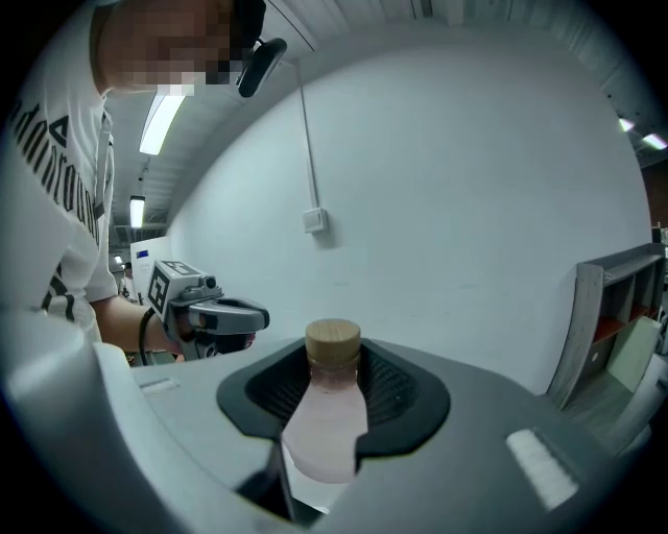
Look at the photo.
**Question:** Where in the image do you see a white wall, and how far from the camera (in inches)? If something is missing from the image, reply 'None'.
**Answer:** column 450, row 188, 16.9 inches

